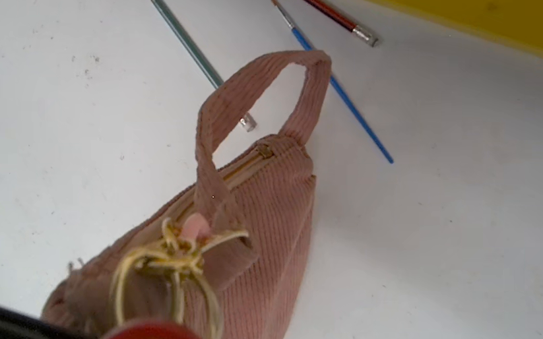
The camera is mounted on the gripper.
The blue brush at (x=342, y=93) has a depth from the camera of 0.357 m.
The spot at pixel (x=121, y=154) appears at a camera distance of 0.380 m.
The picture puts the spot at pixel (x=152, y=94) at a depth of 0.385 m.
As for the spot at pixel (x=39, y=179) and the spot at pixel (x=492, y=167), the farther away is the spot at pixel (x=39, y=179).
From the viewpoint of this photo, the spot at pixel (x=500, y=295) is 0.322 m away.
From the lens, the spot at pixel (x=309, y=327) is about 0.335 m away.
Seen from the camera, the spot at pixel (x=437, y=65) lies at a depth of 0.352 m.
